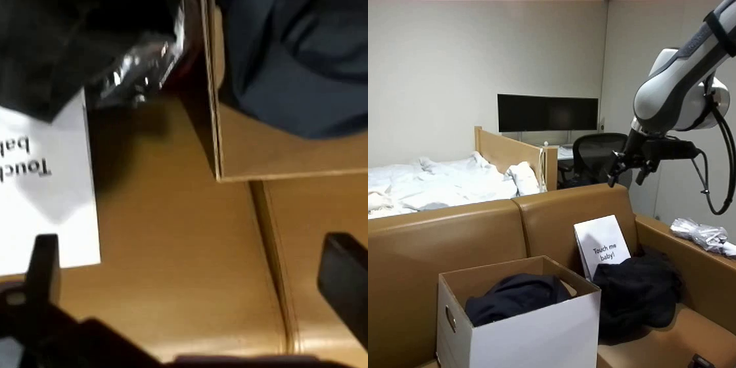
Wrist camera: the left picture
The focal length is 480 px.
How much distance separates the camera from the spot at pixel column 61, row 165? 0.617 m.
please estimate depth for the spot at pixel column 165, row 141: 0.679 m.
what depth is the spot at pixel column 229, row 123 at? 0.640 m.
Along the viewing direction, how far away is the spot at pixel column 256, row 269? 0.609 m.
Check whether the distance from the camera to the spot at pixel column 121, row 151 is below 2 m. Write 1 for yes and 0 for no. 1
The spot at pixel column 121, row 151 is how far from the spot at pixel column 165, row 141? 0.062 m.
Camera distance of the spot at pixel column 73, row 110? 0.617 m.
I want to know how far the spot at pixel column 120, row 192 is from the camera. 0.640 m.
